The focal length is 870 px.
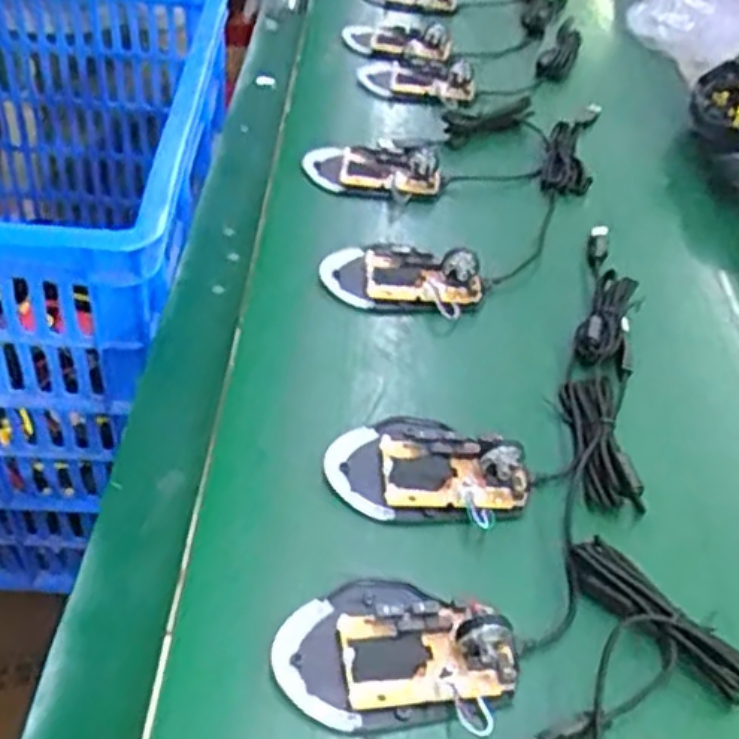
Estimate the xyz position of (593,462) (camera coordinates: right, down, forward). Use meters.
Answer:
(0.127, 0.053, 0.495)

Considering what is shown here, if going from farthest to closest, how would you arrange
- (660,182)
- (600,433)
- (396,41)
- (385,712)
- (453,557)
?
(396,41) > (660,182) > (600,433) > (453,557) > (385,712)

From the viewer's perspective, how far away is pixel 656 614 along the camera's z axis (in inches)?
16.65

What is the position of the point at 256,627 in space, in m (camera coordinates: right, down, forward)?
(-0.054, 0.123, 0.412)

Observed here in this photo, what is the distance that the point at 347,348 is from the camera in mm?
563

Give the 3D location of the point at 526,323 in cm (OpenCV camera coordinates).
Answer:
(10.8, -3.2, 59.8)

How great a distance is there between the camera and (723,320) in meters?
0.636

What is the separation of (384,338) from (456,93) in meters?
0.335

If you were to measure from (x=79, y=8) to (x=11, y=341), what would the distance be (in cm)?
44.3

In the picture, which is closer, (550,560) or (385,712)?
(385,712)

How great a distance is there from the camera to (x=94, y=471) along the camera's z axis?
2.211 feet

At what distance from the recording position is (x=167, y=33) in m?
0.859

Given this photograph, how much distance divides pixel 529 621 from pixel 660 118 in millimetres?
568

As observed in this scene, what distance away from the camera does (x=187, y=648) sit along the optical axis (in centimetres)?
40.4

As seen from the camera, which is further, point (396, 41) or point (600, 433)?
point (396, 41)

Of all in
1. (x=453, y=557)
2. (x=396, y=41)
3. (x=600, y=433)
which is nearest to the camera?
(x=453, y=557)

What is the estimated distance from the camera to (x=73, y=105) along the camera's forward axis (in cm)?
92.5

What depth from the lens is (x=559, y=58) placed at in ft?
2.917

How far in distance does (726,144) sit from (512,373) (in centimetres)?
35.0

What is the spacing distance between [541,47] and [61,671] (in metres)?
0.802

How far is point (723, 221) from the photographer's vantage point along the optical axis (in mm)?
733

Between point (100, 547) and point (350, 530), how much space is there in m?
0.129

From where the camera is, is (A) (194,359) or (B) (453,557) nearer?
(B) (453,557)
